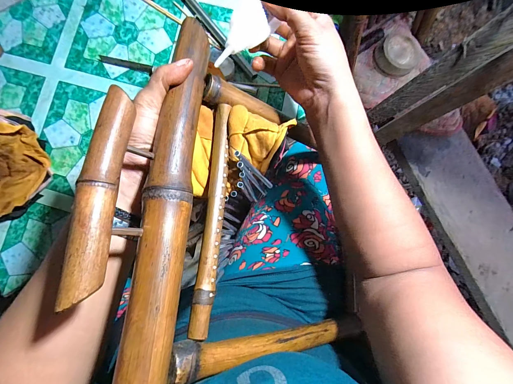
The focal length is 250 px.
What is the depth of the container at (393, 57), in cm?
66.6
